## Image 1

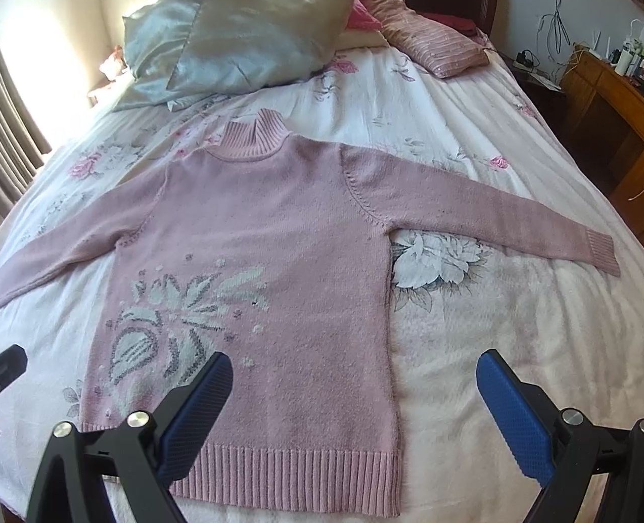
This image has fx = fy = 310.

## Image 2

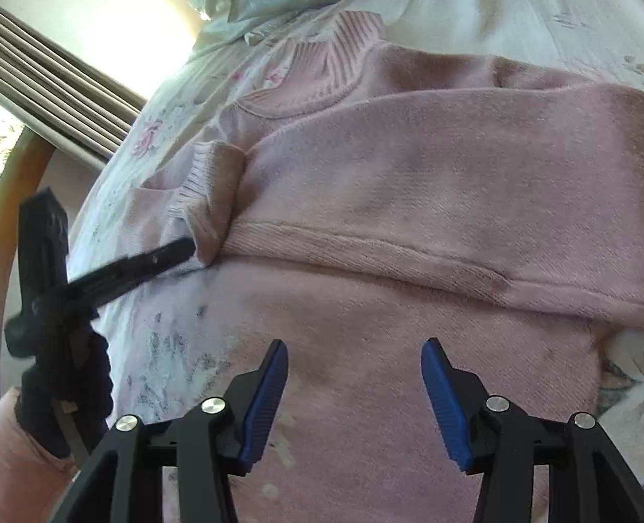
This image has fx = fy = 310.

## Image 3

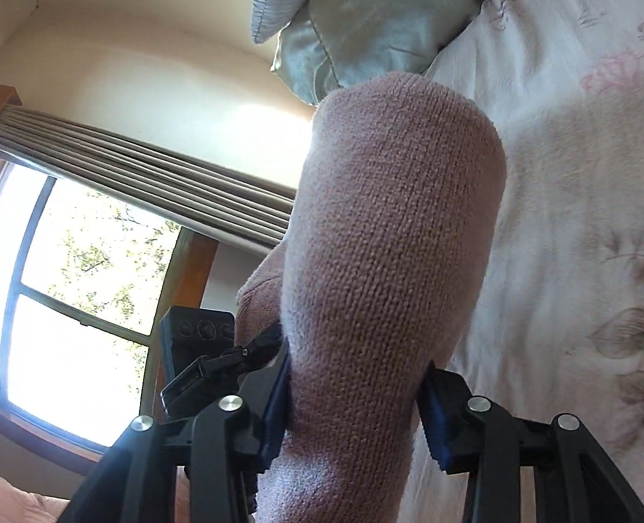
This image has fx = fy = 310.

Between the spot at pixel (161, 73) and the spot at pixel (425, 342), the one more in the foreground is the spot at pixel (425, 342).
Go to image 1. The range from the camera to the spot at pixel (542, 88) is one hundred twenty-seven centimetres.
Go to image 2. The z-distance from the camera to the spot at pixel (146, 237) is thirty-five centimetres.
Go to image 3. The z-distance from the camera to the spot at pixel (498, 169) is ten centimetres.
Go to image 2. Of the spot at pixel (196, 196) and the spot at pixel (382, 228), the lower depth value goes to the spot at pixel (382, 228).
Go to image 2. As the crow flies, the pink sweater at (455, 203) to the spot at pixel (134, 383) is thirty-seven centimetres.
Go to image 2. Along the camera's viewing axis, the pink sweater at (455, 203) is seventeen centimetres out.
